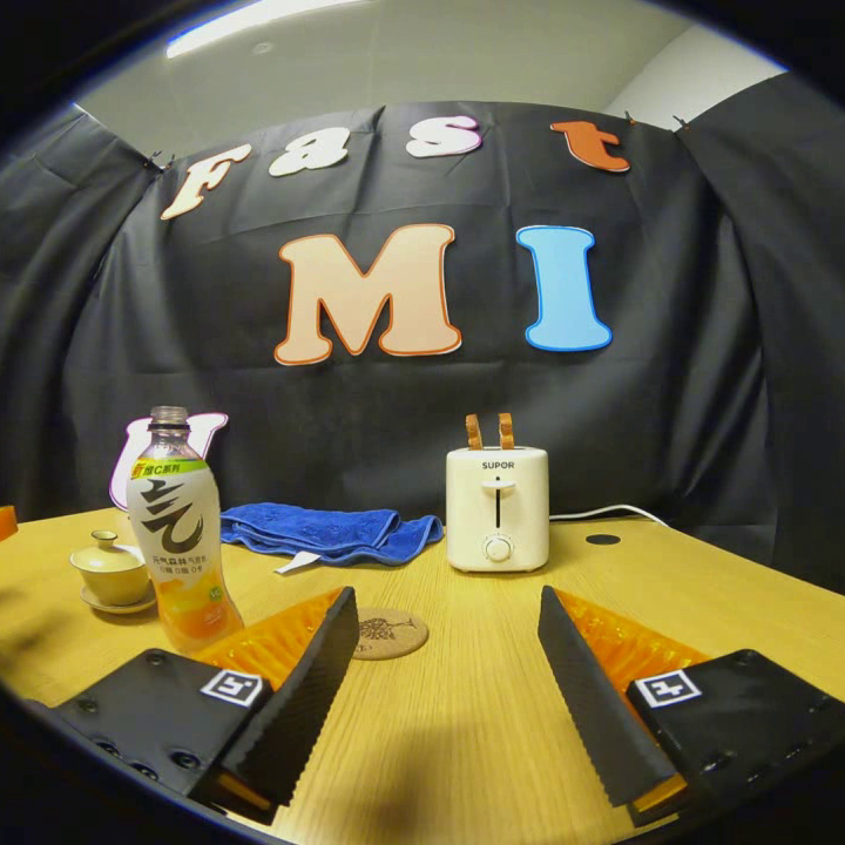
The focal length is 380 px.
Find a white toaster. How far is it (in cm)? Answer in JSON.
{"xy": [494, 477], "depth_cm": 46.0}
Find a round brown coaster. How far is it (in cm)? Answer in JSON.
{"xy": [394, 631], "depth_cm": 30.2}
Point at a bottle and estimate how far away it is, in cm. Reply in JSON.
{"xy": [170, 488], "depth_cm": 18.4}
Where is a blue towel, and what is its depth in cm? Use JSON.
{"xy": [281, 529], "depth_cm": 55.3}
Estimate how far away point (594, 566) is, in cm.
46.6
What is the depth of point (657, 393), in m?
0.689
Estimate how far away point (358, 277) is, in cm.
70.7
